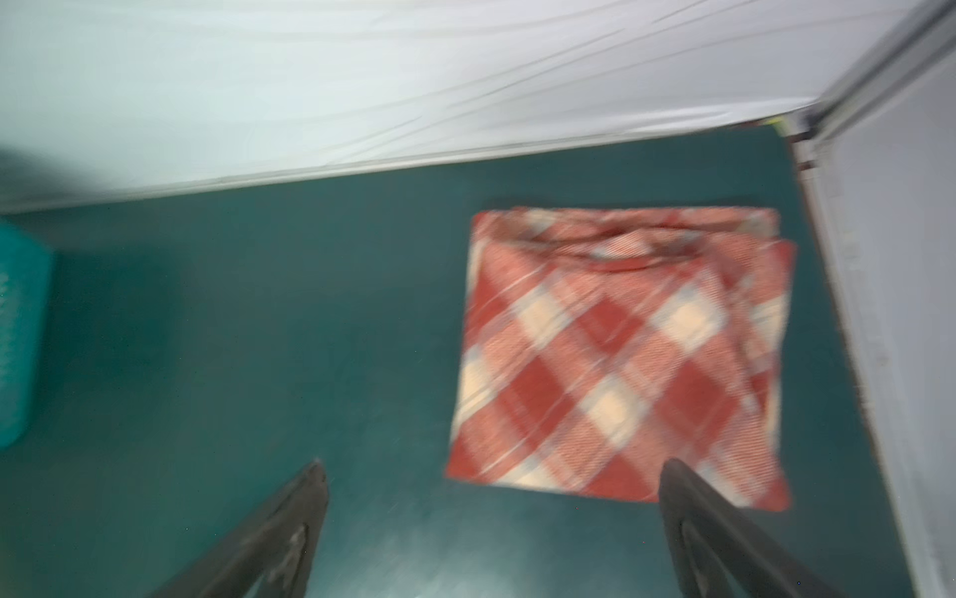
**Question:** How far from the tips of my gripper is the plaid cloth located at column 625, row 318?
**Answer:** Approximately 21.6cm.

